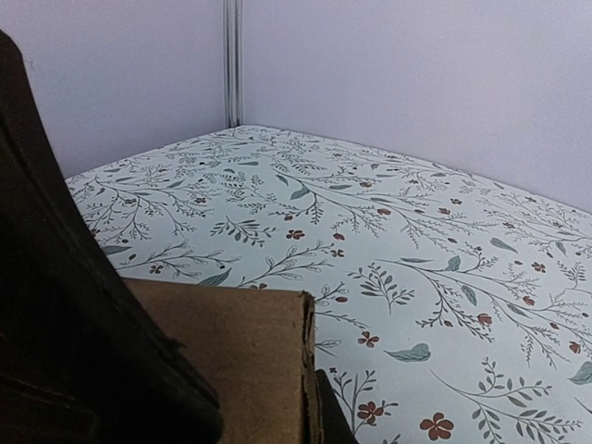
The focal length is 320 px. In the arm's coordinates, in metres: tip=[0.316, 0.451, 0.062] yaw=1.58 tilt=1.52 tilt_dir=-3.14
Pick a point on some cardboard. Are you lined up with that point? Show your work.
Cardboard: at (247, 339)
Going straight down, the gripper lands at: (300, 382)
Gap right in the picture ≈ -0.012 m
Gap up in the picture ≈ -0.012 m, after correcting for the viewing angle (in raw pixels, the point is above the landing spot)
Picture right, in the arm's axes = (cos(yaw), sin(yaw)) = (cos(1.58), sin(1.58)) = (-0.009, 1.000)
Picture up, in the arm's axes = (-sin(yaw), cos(yaw)) = (-1.000, -0.009)
Move = gap right × picture right + gap up × picture up = -0.012 × (-0.009, 1.000) + (-0.012) × (-1.000, -0.009) = (0.012, -0.012) m
Target = tip + move = (0.316, 0.451) + (0.012, -0.012) = (0.328, 0.439) m
Length of the move = √(0.012² + (-0.012)²) = 0.017 m
Lined up (within 0.02 m)? 0.017 < 0.02, so yes
